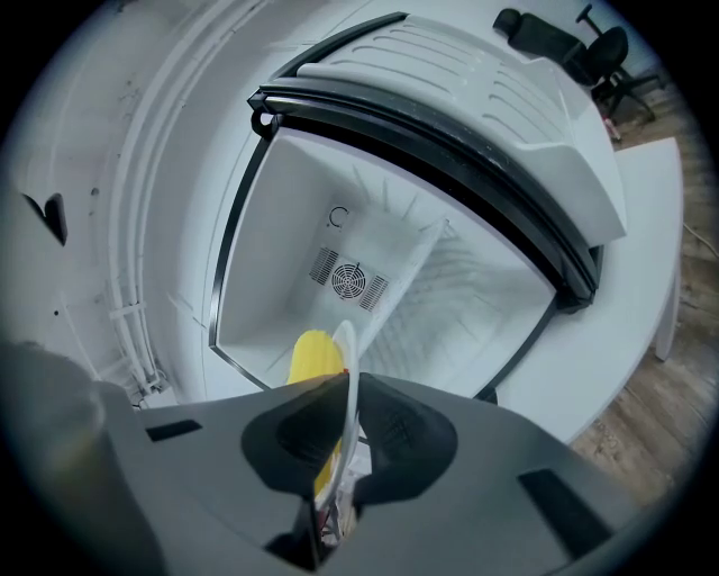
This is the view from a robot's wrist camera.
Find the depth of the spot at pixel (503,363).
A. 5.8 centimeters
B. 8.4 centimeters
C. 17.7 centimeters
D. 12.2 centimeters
C
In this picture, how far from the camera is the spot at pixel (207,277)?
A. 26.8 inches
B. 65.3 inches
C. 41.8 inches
C
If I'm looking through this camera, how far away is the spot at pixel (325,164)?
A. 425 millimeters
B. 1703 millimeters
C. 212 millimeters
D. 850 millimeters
C
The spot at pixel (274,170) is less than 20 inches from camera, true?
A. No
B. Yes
B
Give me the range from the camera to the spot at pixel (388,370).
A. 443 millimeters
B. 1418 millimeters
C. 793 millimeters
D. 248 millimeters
A
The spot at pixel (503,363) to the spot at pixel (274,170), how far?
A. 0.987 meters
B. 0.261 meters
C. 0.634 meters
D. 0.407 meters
D
